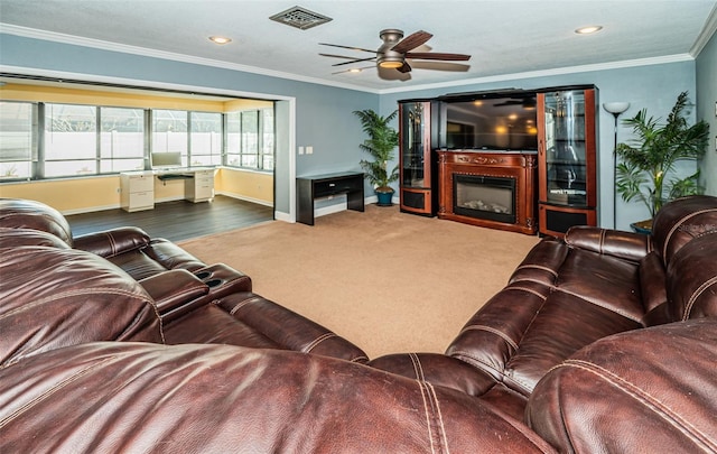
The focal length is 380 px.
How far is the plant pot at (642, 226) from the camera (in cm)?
442.6
